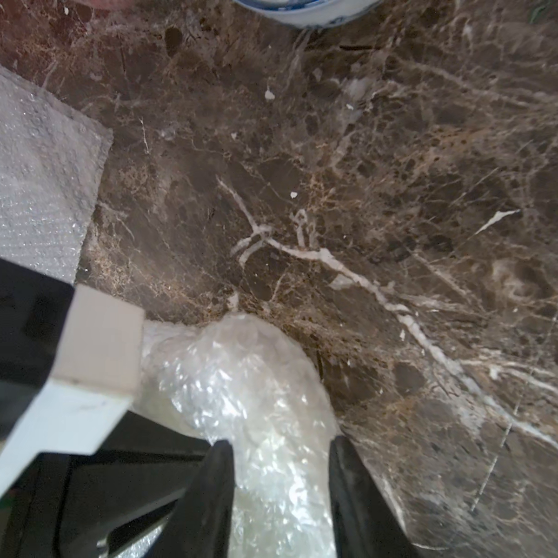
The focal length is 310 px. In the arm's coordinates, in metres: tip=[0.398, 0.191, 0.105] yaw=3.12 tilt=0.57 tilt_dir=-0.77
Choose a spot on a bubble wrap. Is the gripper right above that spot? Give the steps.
Bubble wrap: pixel (16, 154)
Where the gripper would land: (351, 359)
Offset right in the image ~ -0.315 m
Offset up in the image ~ 0.139 m
Image right, in the arm's axes = (cos(yaw), sin(yaw)) = (cos(3.12), sin(3.12)) = (-1.000, 0.022)
Image up, in the arm's axes = (-sin(yaw), cos(yaw)) = (-0.022, -1.000)
Move = offset right * image right + offset up * image up = -0.315 * (-1.000, 0.022) + 0.139 * (-0.022, -1.000) = (0.312, -0.146) m
Goal = tip + move = (0.398, 0.191) + (0.312, -0.146) = (0.710, 0.045) m
Length of the move = sqrt(0.312**2 + (-0.146)**2) = 0.344 m
Lined up (within 0.02 m)? 0.344 >= 0.02, so no
